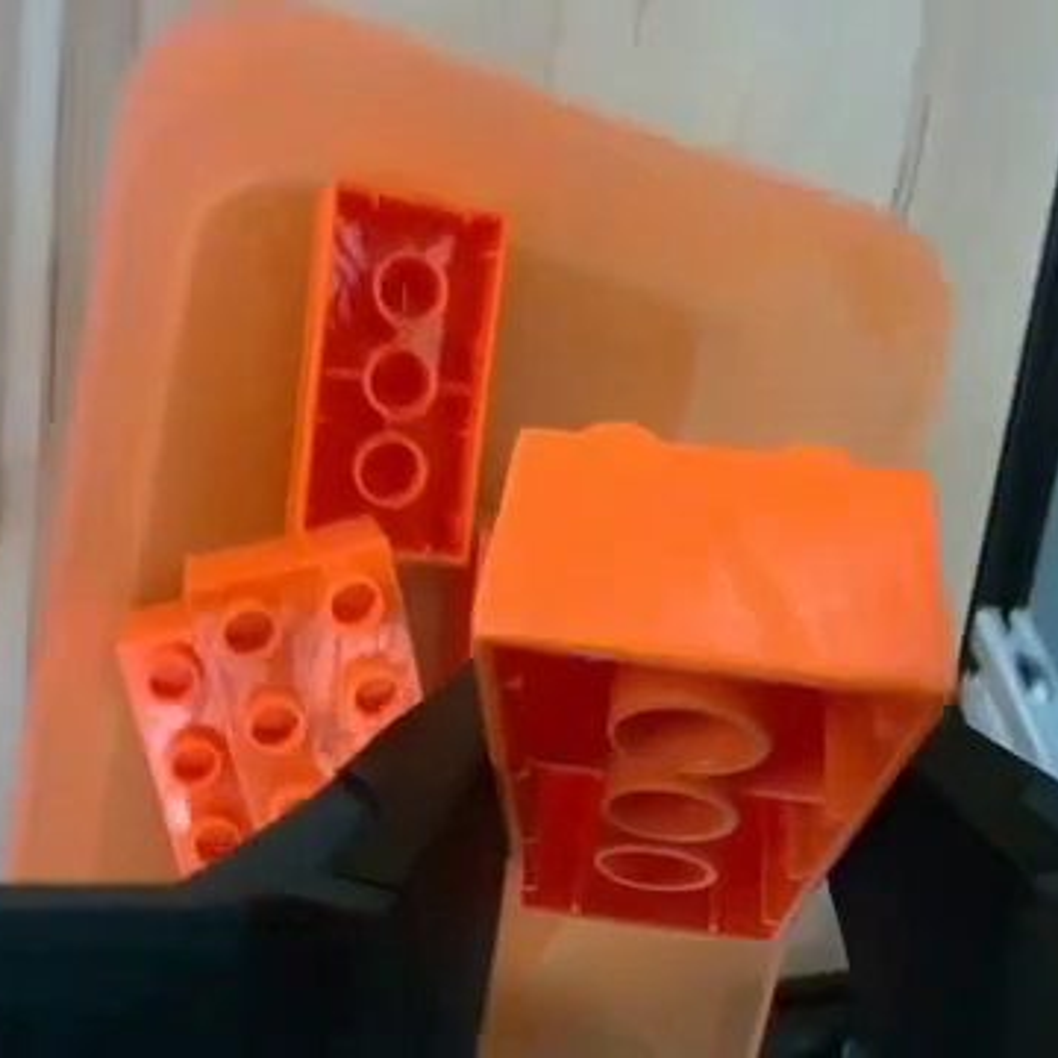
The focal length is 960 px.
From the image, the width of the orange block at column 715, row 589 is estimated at 32 millimetres.
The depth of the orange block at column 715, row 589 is 66 millimetres.
